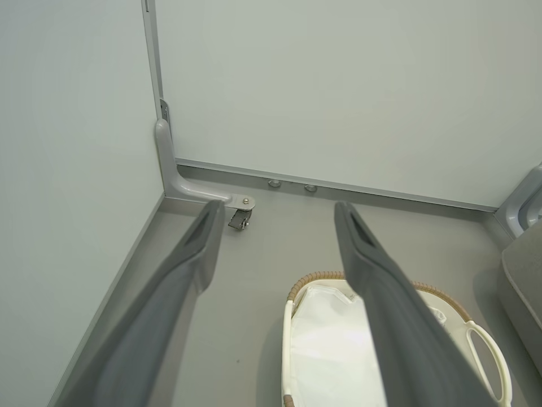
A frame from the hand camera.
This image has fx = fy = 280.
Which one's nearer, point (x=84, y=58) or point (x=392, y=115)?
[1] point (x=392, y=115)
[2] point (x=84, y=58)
[2]
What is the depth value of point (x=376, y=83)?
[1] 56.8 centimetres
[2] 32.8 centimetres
[1]
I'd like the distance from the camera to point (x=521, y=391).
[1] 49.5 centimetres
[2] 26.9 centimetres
[1]
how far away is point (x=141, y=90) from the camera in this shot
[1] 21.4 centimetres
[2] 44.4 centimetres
[2]
